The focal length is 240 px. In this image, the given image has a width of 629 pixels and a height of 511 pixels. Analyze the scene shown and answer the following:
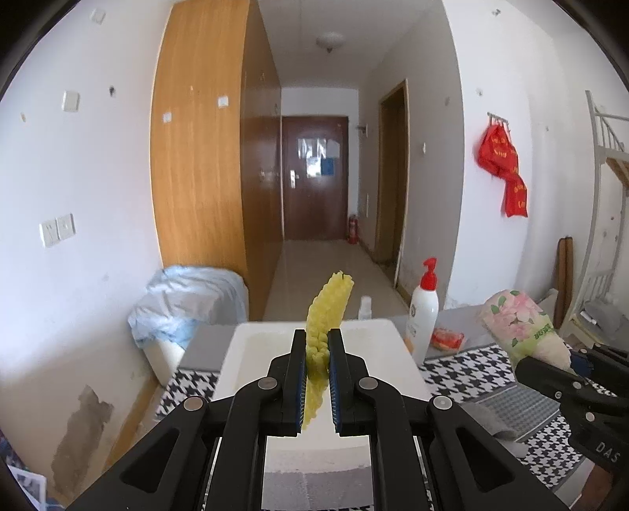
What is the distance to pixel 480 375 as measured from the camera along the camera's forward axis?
0.354 meters

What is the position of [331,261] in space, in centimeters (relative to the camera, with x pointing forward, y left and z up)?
(304.5, -18.6, 15.0)

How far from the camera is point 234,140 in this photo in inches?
43.78

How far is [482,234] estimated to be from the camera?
4.199ft

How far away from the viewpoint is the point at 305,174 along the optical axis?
3.541 meters

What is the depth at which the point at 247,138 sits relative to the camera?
50.62 inches

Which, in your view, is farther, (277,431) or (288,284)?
(288,284)

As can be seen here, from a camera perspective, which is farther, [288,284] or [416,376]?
[288,284]

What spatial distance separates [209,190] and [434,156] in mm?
1494

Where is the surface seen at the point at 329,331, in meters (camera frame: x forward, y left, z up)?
(0.118, -0.007, -0.029)

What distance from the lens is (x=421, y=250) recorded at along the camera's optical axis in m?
1.784

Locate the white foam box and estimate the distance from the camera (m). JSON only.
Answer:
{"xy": [252, 353], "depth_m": 0.237}

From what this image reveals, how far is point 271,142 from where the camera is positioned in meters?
2.323

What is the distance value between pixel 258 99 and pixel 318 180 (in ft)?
7.170

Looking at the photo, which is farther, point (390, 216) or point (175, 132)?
point (390, 216)

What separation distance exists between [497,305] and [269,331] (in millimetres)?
220

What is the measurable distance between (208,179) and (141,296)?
0.759 metres

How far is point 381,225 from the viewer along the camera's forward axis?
2.790m
